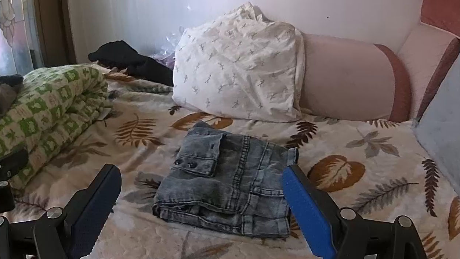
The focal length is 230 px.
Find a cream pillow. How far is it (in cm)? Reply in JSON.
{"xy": [236, 65], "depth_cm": 60.9}
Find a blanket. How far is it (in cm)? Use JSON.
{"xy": [58, 102], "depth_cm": 45.2}
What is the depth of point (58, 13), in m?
1.036
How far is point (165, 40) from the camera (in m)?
0.998
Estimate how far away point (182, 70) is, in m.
0.682
